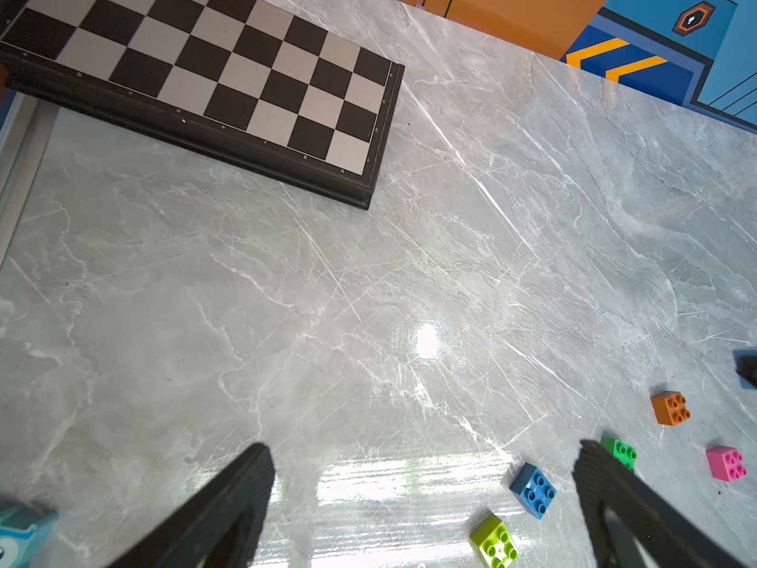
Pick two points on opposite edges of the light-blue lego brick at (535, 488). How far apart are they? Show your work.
Physical span ≈ 3.4 cm
Opposite edges: (522, 504), (545, 477)
Span in pixels = √((545 − 522)² + (504 − 477)²) = 35 px
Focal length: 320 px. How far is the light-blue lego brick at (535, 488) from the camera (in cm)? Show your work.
Distance = focal length × physical span / span in pixels = 320 × 3.4 / 35 = 31.1 cm
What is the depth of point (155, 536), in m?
0.062
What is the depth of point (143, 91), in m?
0.267
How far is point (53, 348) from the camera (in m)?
0.241
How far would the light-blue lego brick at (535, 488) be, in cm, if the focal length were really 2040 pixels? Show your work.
Distance = focal length × physical span / span in pixels = 2040 × 3.4 / 35 = 198.2 cm
